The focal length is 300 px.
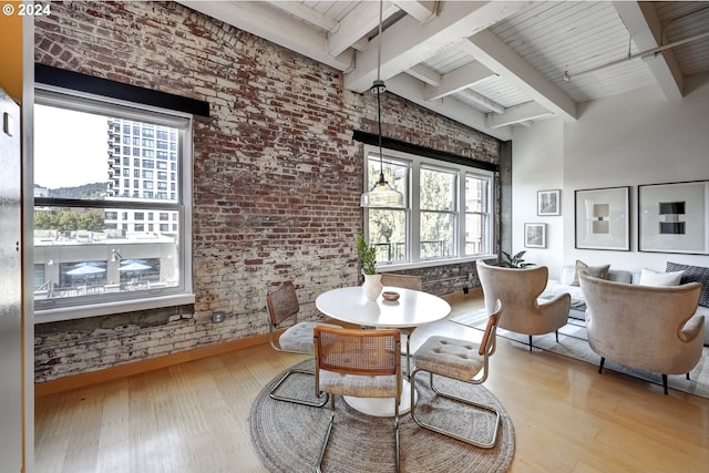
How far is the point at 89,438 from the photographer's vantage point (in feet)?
6.39

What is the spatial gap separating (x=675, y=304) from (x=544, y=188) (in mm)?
4192

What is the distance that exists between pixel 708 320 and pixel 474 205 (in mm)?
3752

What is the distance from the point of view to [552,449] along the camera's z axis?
1899 millimetres

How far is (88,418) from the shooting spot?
2.14 meters

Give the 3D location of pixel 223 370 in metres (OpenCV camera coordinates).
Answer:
(-1.27, 1.30, 2.87)

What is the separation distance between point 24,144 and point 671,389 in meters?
4.62

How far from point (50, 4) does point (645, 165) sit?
756 centimetres

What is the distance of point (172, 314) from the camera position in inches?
116

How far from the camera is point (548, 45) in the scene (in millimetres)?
3719

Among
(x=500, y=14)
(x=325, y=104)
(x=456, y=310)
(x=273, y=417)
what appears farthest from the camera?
(x=456, y=310)

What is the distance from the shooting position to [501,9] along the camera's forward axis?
8.55 feet

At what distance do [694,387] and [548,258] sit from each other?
3638mm

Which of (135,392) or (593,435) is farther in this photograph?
(135,392)

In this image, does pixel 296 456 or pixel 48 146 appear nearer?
pixel 296 456

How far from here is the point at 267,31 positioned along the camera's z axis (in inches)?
122

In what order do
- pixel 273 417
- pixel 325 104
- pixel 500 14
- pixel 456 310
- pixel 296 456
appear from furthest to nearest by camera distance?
pixel 456 310 > pixel 325 104 > pixel 500 14 > pixel 273 417 > pixel 296 456

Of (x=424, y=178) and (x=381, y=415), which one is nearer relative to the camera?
(x=381, y=415)

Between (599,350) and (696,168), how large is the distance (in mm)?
3753

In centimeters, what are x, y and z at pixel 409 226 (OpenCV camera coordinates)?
(93, -17, 504)

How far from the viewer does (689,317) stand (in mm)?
2320

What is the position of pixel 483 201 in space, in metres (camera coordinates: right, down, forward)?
(2.88, -0.79, 6.59)

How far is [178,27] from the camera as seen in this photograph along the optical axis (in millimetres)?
2908
